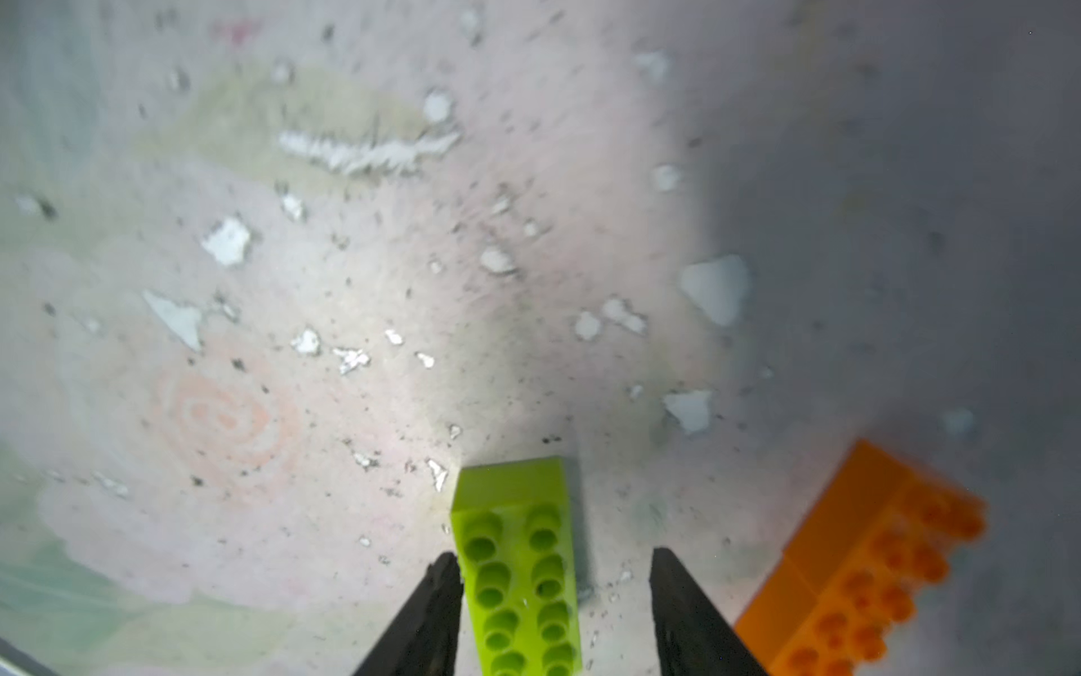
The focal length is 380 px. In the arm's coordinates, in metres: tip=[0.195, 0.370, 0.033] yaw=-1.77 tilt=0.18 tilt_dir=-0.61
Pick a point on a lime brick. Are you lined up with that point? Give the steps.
Lime brick: pixel (521, 561)
Where the gripper would land: (547, 557)
Offset right in the image ≈ -0.007 m
Offset up in the image ≈ -0.002 m
Image right, in the arm's axes = (cos(yaw), sin(yaw)) = (cos(-1.77), sin(-1.77)) = (-0.198, -0.980)
Image up, in the arm's axes = (-sin(yaw), cos(yaw)) = (0.980, -0.198)
Move = offset right × image right + offset up × image up = -0.007 × (-0.198, -0.980) + (-0.002) × (0.980, -0.198) = (-0.001, 0.007) m
Target = tip + move = (0.195, 0.370) + (-0.001, 0.007) = (0.194, 0.377) m
Distance to move = √((-0.001)² + 0.007²) = 0.007 m
Lined up (within 0.02 m)? 0.007 < 0.02, so yes
